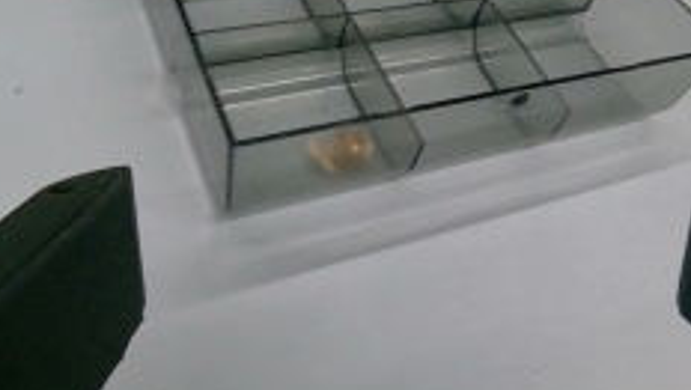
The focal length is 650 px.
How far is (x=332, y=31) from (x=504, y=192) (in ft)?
0.286

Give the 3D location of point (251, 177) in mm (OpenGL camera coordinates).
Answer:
(-26, 5, -181)

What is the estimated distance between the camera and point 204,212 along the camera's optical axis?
0.203 m

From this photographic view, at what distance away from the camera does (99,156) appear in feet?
0.682

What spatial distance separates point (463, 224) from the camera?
217mm

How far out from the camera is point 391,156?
0.201m

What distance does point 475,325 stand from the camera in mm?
197

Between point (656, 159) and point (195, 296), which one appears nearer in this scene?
point (195, 296)

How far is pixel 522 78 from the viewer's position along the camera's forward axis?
239mm

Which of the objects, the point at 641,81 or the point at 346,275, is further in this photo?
the point at 641,81

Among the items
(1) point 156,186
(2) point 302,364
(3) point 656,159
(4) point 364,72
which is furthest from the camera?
(3) point 656,159

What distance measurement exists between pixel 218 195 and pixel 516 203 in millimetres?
103

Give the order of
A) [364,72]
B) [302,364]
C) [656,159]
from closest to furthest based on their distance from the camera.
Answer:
[302,364] → [364,72] → [656,159]

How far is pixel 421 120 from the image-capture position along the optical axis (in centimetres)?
18.6

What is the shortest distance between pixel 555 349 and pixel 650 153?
0.101m

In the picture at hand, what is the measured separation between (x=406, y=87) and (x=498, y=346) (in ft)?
0.342

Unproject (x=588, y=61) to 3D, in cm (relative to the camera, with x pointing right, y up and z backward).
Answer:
(10.5, 5.8, -27.4)

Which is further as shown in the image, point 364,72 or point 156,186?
point 364,72

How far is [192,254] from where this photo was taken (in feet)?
0.637

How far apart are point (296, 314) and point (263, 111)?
0.249 feet

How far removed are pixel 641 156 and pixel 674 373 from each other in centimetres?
8.8

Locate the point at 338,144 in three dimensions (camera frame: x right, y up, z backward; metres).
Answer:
(-0.002, 0.014, -0.183)

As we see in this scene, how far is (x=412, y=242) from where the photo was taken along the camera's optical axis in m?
0.210
